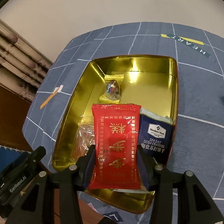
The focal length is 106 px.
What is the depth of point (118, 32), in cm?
29.6
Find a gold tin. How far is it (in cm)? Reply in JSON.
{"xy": [86, 96], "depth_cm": 21.9}
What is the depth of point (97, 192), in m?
0.132
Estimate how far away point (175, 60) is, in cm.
13.1
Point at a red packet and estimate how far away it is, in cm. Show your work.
Pixel: (116, 138)
Edge pixels: (95, 146), (136, 146)
Apparent span = 136 − 95 = 41 px
Physical span ≈ 4.6 cm
Distance = focal length × physical span ÷ apparent span = 106 × 4.6 ÷ 41 = 11.9 cm
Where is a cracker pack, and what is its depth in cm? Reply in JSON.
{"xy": [155, 136], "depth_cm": 13.6}
